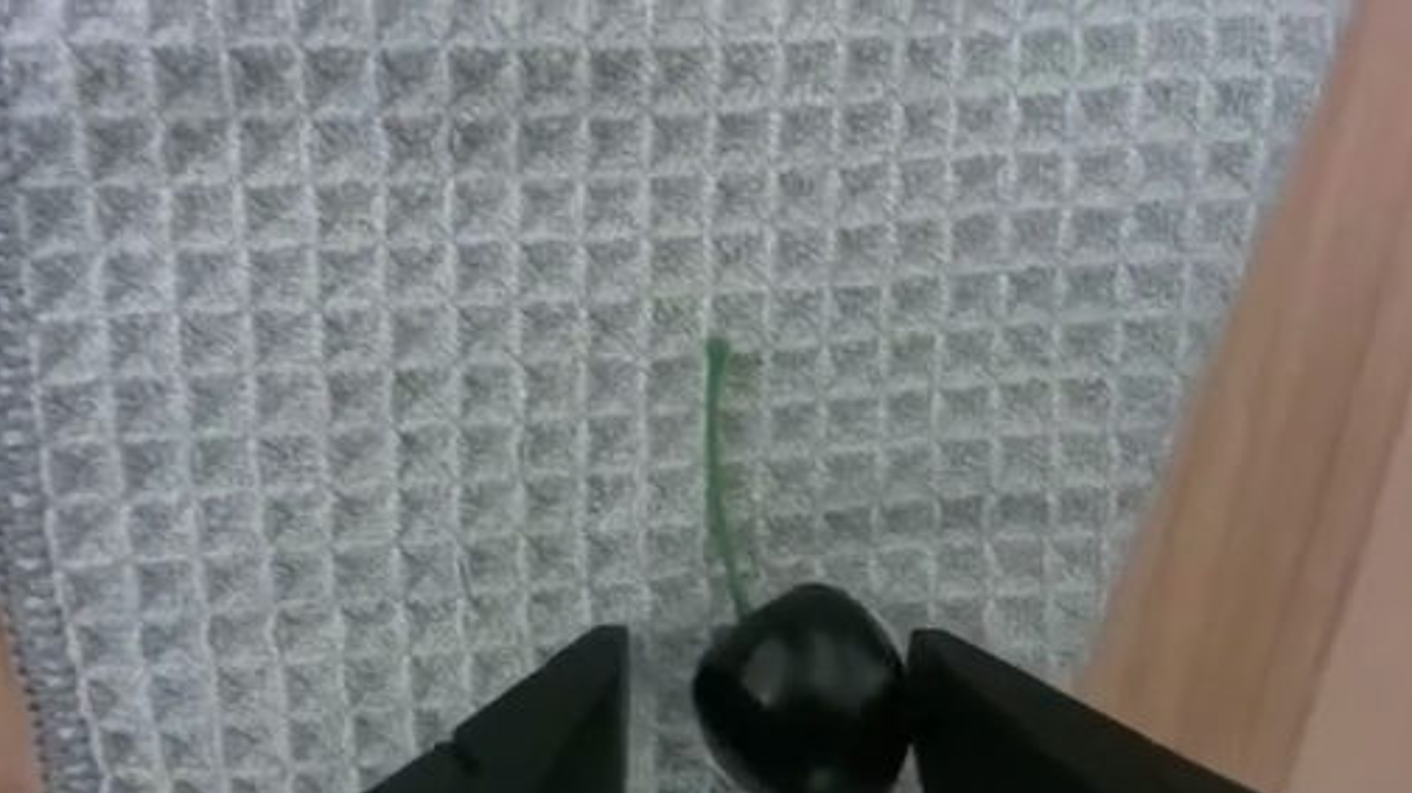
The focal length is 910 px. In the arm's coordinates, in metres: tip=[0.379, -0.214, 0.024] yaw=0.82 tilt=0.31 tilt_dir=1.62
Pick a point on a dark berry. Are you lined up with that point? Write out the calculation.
Dark berry: at (805, 693)
Spot straight below the gripper: (771, 660)
Gap right in the picture ≈ 0.000 m
Gap up in the picture ≈ 0.000 m
Picture right, in the arm's axes = (cos(yaw), sin(yaw)) = (cos(0.82), sin(0.82)) = (0.682, 0.731)
Picture up, in the arm's axes = (-sin(yaw), cos(yaw)) = (-0.731, 0.682)
Move = gap right × picture right + gap up × picture up = 0.000 × (0.682, 0.731) + 0.000 × (-0.731, 0.682) = (0.000, 0.000) m
Target = tip + move = (0.379, -0.214) + (0.000, 0.000) = (0.379, -0.214) m
Length of the move = √(0.000² + 0.000²) = 0.000 m
Lined up (within 0.02 m)? 0.000 < 0.02, so yes
